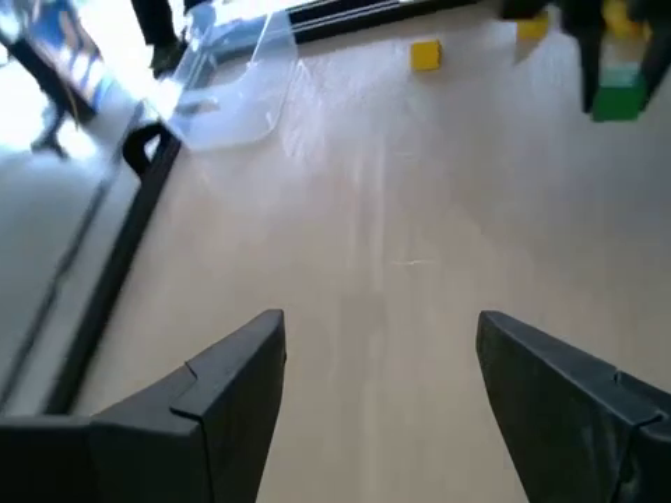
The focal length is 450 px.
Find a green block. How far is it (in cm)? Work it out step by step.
Pixel: (618, 105)
Edge pixels: (618, 67), (618, 120)
Span in the image = 120 − 67 = 53 px
True span ≈ 3.8 cm
Distance from the camera = focal length × true span / span in the image = 450 × 3.8 / 53 = 32.3 cm
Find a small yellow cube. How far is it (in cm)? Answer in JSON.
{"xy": [425, 49], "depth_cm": 48.4}
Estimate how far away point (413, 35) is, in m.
0.532
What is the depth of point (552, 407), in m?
0.074
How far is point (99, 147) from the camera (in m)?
2.338
